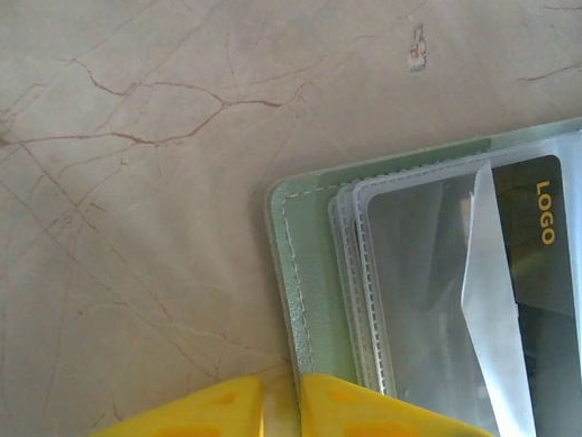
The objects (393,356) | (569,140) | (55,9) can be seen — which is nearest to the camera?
(55,9)

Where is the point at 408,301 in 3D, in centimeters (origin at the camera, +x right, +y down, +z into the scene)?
(2.6, 1.9, 9.8)

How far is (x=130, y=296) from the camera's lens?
0.271 ft

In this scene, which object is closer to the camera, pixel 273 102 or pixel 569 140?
pixel 273 102

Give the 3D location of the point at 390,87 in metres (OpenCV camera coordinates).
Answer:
(0.023, -0.030, 0.103)

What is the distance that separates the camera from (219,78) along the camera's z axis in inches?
3.46

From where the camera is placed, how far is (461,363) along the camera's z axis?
0.334ft

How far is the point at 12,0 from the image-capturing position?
74mm

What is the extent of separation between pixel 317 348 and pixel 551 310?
61mm

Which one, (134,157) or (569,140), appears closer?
(134,157)

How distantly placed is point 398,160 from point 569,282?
0.06 m

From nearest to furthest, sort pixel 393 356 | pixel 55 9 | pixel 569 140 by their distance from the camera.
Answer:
pixel 55 9, pixel 393 356, pixel 569 140

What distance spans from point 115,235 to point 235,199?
0.02m

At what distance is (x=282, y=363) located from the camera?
95 mm

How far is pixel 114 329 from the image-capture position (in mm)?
82

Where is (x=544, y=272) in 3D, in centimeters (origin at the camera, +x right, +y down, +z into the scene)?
(6.3, 1.3, 11.0)

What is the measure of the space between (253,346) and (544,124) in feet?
0.32

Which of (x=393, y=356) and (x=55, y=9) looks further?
(x=393, y=356)

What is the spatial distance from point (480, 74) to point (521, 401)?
8.1 cm

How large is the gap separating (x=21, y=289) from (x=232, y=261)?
3.8 cm

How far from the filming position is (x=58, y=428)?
3.09 inches

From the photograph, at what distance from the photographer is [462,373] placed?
0.10 meters

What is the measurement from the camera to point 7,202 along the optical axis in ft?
0.24
